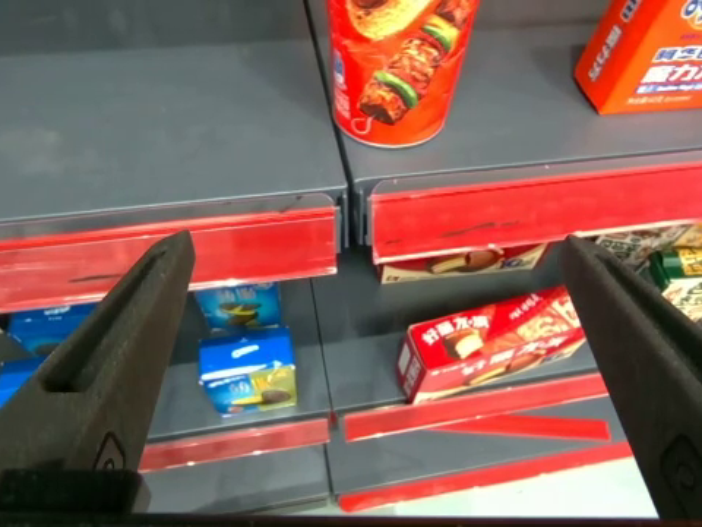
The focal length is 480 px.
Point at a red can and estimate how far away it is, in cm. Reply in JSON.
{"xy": [398, 37], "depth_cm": 21.1}
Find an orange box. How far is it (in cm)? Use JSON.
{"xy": [680, 53], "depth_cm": 25.3}
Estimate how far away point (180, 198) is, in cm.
24.5
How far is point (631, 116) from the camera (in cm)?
28.7
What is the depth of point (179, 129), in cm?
27.2
